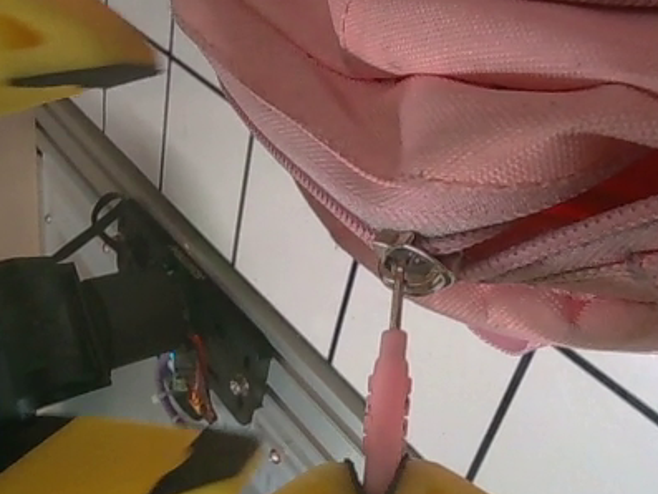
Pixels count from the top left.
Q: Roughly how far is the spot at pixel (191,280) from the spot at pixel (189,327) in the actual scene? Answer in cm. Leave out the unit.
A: 3.2
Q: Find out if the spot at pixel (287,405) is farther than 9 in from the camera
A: Yes.
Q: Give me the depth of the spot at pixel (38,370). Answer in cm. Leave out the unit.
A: 37.0
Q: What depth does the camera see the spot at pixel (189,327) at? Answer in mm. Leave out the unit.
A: 449
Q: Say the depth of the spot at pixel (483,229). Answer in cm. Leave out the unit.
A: 9.9
